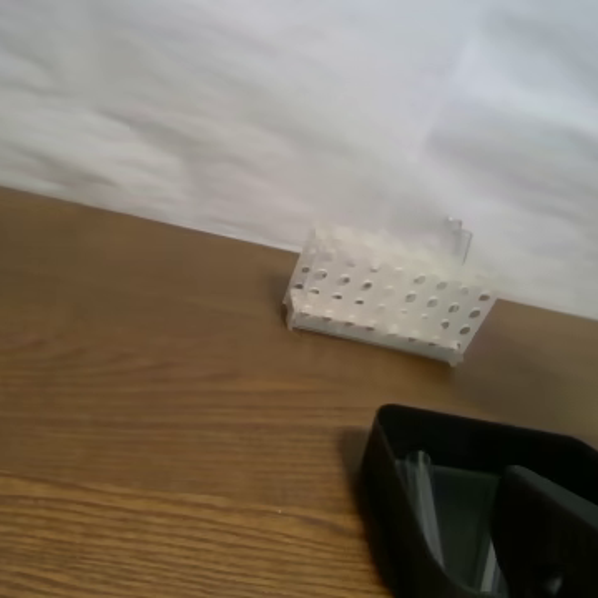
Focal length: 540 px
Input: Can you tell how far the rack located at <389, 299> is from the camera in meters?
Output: 0.505 m
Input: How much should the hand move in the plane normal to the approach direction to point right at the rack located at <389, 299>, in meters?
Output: right: 0.130 m and down: 0.152 m
